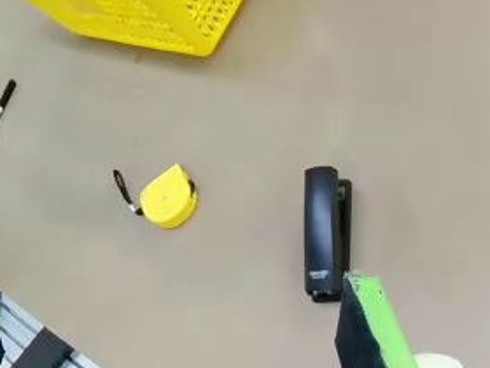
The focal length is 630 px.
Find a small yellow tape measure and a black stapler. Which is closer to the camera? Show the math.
Small yellow tape measure: pixel (168, 200), depth ~ 66.7 cm
Black stapler: pixel (328, 200), depth ~ 53.5 cm
Comparison: 53.5 < 66.7
Closer to the camera: black stapler
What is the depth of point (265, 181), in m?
0.644
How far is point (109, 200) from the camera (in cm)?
74.2
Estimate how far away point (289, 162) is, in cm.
63.9
